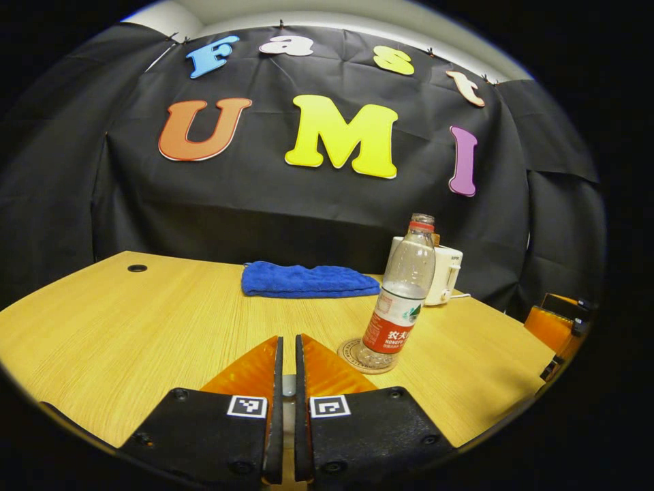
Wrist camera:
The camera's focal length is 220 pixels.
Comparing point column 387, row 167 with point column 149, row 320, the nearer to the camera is point column 149, row 320.
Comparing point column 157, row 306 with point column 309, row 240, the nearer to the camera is point column 157, row 306.
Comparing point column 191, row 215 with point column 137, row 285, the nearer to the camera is point column 137, row 285.
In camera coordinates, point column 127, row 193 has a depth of 45.3 centimetres.
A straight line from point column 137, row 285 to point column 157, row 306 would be 10.5 centimetres long.
